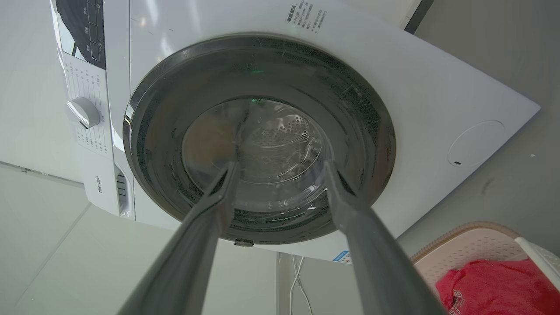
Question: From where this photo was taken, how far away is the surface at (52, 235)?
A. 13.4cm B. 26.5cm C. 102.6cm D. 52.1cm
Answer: C.

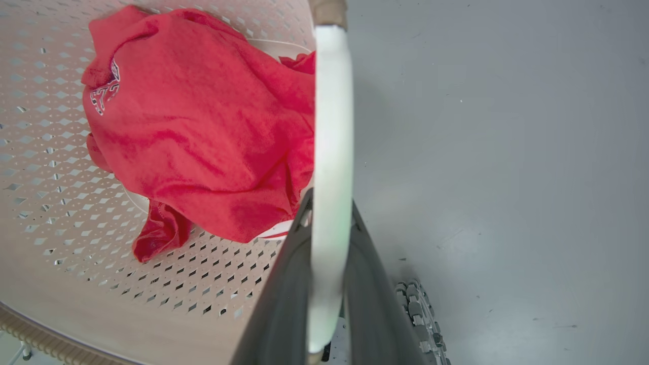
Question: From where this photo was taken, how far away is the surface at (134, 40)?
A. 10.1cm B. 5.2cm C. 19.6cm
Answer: C.

